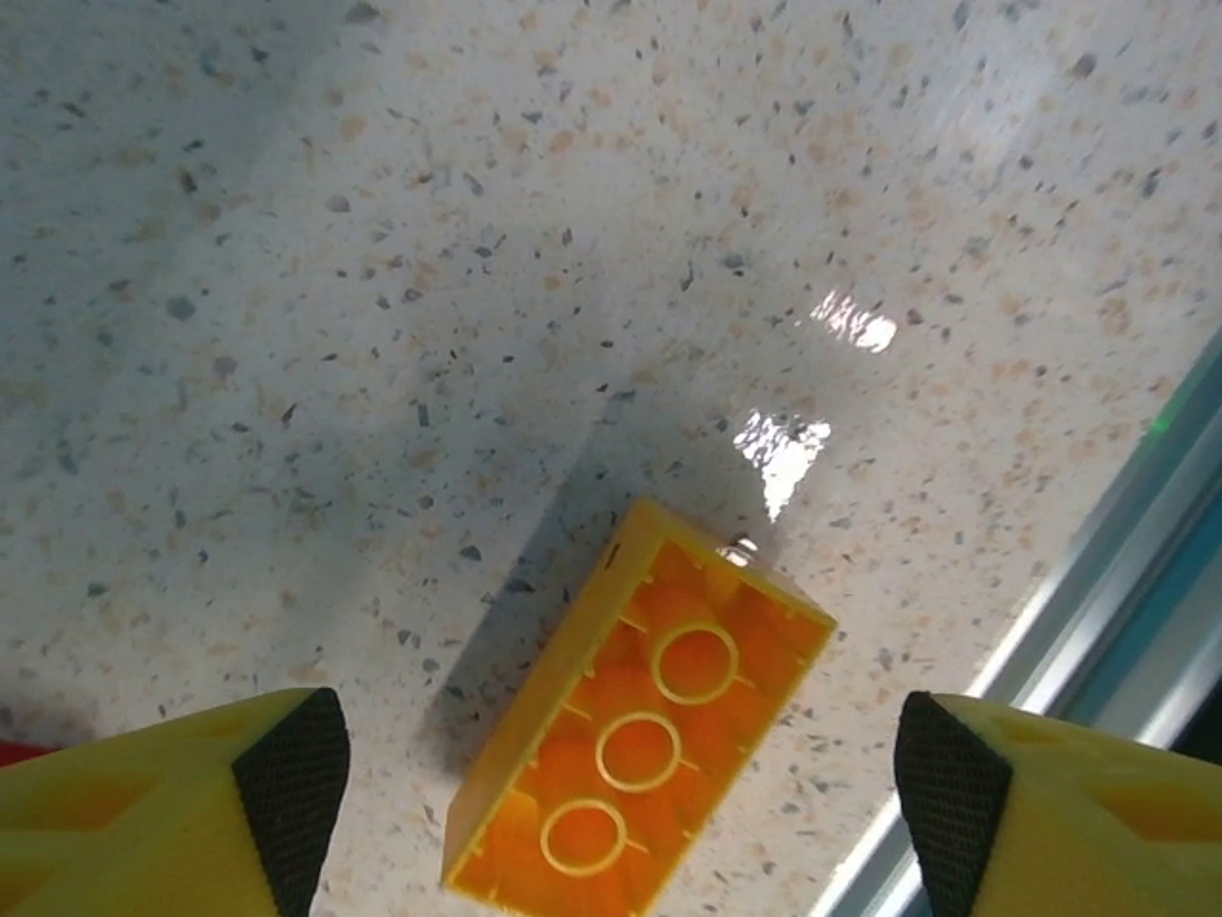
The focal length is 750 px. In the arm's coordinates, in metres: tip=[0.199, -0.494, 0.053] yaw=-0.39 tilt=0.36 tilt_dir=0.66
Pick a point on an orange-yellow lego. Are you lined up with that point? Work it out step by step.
Orange-yellow lego: pixel (642, 736)
Spot straight below the gripper: (600, 670)
Offset right in the picture ≈ 0.005 m
Offset up in the picture ≈ -0.011 m
Picture right, in the arm's axes = (cos(yaw), sin(yaw)) = (cos(-0.39), sin(-0.39)) = (0.925, -0.380)
Picture up, in the arm's axes = (-sin(yaw), cos(yaw)) = (0.380, 0.925)
Move = offset right × picture right + offset up × picture up = 0.005 × (0.925, -0.380) + (-0.011) × (0.380, 0.925) = (0.000, -0.012) m
New position = tip + move = (0.199, -0.494) + (0.000, -0.012) = (0.199, -0.506) m
Length of the move = √(0.000² + (-0.012)²) = 0.012 m
Lined up (within 0.02 m)? 0.012 < 0.02, so yes
